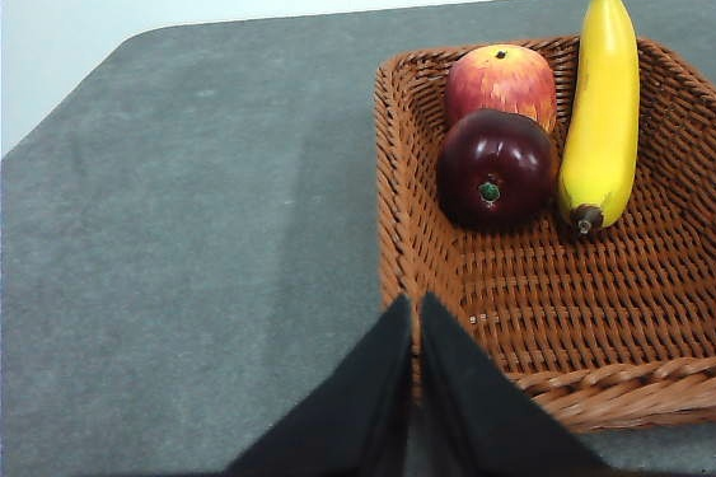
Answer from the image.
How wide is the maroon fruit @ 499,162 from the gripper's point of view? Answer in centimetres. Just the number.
6.1
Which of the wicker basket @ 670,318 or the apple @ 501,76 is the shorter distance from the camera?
wicker basket
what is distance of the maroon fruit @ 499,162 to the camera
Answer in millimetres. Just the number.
290
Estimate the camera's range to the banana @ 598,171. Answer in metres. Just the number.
0.292
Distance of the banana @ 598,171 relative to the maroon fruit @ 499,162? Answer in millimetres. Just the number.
50
